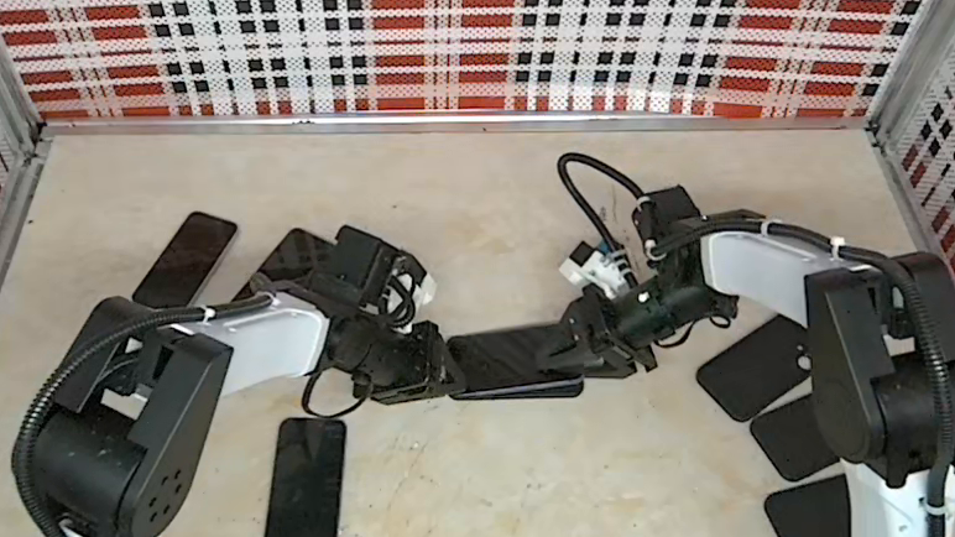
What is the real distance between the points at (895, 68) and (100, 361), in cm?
108.7
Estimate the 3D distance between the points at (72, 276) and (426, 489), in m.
0.494
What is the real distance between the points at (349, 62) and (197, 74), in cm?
20.7
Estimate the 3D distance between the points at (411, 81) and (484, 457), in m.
0.549
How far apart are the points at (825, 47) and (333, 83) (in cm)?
65.9
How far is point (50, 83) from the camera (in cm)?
122.4
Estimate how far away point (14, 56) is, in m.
1.179
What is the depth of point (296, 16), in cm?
115.7
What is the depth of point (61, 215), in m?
1.153
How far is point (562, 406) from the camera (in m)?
0.954
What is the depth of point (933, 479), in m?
0.590
